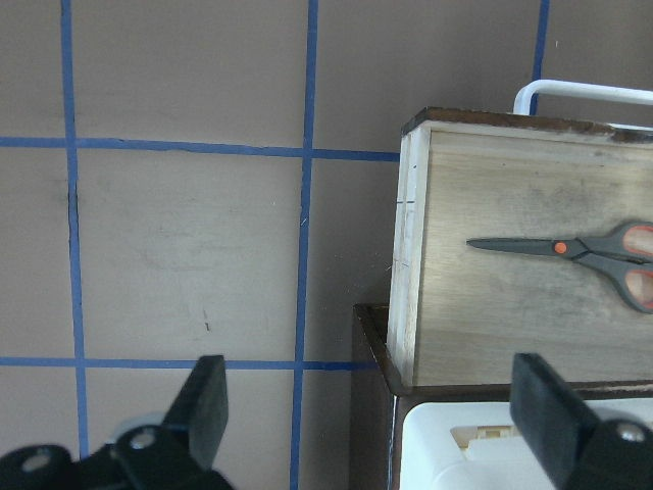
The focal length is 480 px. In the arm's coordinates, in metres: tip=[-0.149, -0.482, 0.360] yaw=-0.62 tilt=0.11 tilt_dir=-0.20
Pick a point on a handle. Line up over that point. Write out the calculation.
Handle: at (554, 87)
Spot straight below the gripper: (320, 225)
Gap right in the picture ≈ 0.176 m
Gap up in the picture ≈ 0.121 m
Picture right, in the arm's axes = (cos(yaw), sin(yaw)) = (cos(-0.62), sin(-0.62)) = (0.814, -0.581)
Picture up, in the arm's axes = (-sin(yaw), cos(yaw)) = (0.581, 0.814)
Move = gap right × picture right + gap up × picture up = 0.176 × (0.814, -0.581) + 0.121 × (0.581, 0.814) = (0.214, -0.004) m
New position = tip + move = (-0.149, -0.482) + (0.214, -0.004) = (0.065, -0.486) m
Length of the move = √(0.214² + (-0.004)²) = 0.214 m
Lined up already (within 0.02 m)? 0.214 ≥ 0.02, so no
